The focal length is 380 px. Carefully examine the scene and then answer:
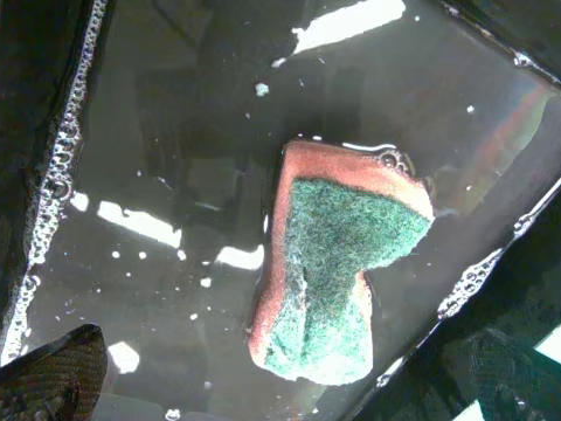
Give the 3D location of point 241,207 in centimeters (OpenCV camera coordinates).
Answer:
(-1.4, -0.1, 14.0)

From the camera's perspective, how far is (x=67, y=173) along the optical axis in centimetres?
12.8

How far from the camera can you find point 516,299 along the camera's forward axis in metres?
0.147

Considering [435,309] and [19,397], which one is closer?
[19,397]

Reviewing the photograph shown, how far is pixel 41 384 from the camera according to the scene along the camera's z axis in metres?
0.072

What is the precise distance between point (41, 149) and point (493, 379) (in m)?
0.137

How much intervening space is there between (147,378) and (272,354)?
73 millimetres

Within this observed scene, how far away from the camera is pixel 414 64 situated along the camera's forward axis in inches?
4.69

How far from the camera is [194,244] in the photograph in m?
0.147

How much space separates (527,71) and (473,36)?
0.023 m

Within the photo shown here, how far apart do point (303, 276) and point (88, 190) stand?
81 millimetres

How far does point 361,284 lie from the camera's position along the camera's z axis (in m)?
0.138

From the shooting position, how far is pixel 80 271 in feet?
0.490

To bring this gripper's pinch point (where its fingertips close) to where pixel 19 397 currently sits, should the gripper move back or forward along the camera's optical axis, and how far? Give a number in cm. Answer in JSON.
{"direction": "back", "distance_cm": 2.8}

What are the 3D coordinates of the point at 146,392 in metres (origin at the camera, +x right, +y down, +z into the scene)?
(-0.066, 0.090, 0.188)

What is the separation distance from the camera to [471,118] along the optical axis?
0.128 m

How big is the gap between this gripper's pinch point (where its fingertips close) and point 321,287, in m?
0.042

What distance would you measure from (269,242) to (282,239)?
17mm

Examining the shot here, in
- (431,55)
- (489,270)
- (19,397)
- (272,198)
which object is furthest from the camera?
(489,270)

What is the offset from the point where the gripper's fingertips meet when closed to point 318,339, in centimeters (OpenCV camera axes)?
(1.3, 1.5, 4.9)

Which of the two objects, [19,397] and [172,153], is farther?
[172,153]

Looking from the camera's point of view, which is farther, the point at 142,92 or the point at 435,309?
the point at 435,309

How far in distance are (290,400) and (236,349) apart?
4.8 centimetres

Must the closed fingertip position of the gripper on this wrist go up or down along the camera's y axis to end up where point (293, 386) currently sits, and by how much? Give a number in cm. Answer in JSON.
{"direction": "down", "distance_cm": 5.6}

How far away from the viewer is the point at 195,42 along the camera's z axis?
0.112m

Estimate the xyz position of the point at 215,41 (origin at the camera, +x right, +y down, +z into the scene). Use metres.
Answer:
(-0.019, -0.050, 0.113)

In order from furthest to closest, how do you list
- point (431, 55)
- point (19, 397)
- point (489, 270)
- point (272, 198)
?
point (489, 270)
point (272, 198)
point (431, 55)
point (19, 397)
